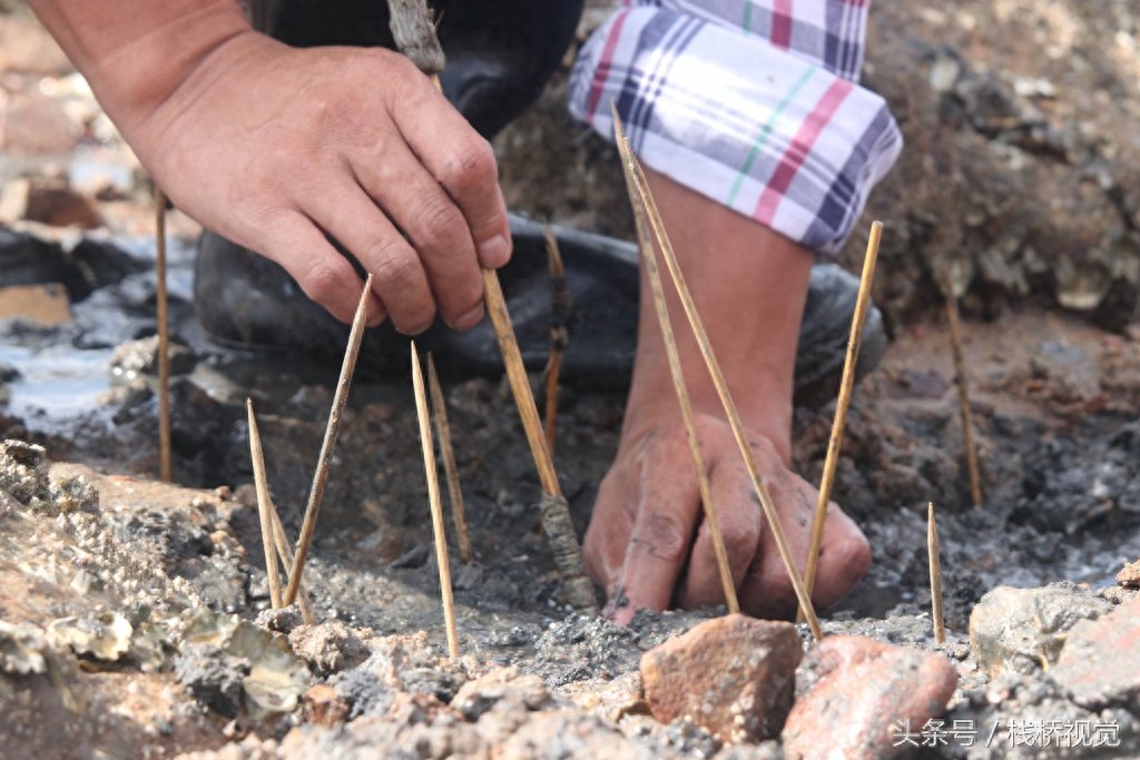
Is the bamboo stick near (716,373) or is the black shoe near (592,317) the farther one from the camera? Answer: The black shoe
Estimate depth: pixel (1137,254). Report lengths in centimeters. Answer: 114 cm
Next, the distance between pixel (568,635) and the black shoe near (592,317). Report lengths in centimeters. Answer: 27 cm
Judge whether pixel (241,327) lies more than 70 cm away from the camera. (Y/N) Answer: Y
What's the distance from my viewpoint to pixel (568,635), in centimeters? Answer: 67 cm
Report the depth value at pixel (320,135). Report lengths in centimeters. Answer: 72 cm
